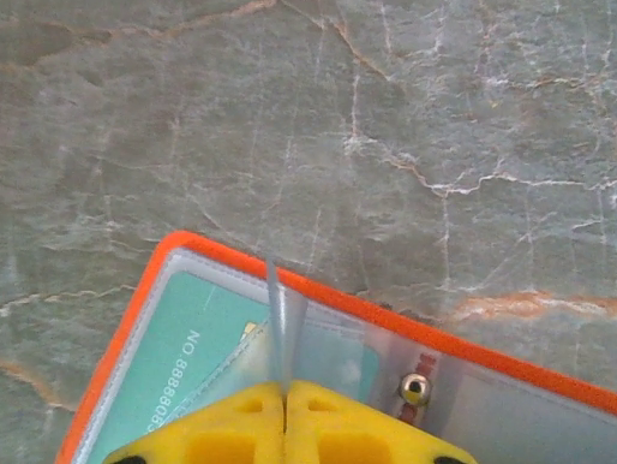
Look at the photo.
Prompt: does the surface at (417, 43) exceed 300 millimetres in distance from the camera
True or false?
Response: false

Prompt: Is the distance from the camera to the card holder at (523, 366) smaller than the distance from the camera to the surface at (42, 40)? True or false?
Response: true

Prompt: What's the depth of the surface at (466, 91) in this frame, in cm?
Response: around 12.3 centimetres

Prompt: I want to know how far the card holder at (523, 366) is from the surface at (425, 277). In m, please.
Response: around 0.029 metres

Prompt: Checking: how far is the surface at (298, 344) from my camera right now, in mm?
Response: around 113 millimetres

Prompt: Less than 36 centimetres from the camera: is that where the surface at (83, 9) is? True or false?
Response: true

